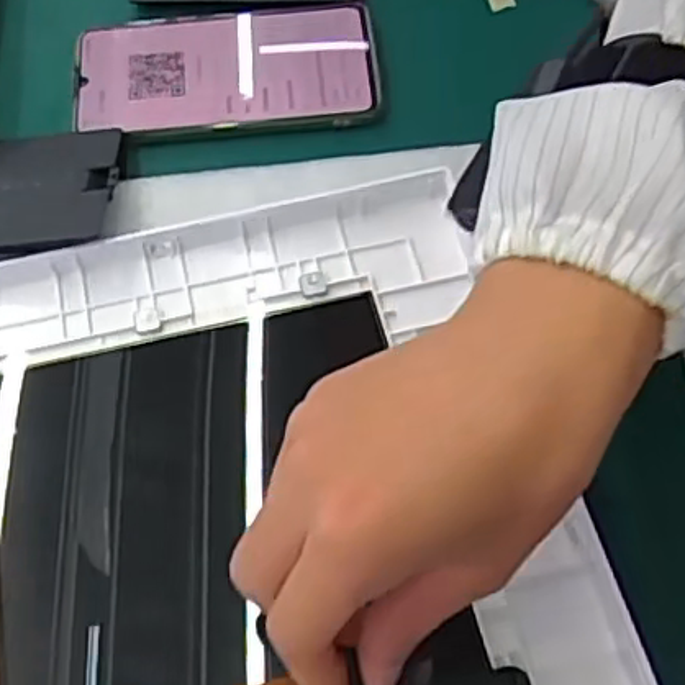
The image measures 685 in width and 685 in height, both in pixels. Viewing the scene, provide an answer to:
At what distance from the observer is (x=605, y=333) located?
0.260 meters

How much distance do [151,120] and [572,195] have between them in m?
0.227

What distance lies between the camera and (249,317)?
15.07 inches

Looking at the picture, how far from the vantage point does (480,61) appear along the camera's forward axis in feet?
1.495

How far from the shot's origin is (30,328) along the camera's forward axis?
1.230 feet

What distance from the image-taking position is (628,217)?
266 mm

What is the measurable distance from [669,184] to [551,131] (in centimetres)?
4.2

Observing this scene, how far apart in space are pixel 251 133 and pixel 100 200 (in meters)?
0.085

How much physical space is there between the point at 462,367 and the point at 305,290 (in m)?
0.134

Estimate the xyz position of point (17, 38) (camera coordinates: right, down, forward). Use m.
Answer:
(-0.163, -0.153, 0.439)

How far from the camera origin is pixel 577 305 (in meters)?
0.263

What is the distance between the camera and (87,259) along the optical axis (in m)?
0.383

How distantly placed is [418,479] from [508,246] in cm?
7.9

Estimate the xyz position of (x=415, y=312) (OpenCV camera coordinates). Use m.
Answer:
(0.029, -0.013, 0.383)

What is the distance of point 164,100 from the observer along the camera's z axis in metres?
0.434

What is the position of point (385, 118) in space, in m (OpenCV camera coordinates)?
(0.020, -0.106, 0.434)

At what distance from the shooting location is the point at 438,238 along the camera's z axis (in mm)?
397
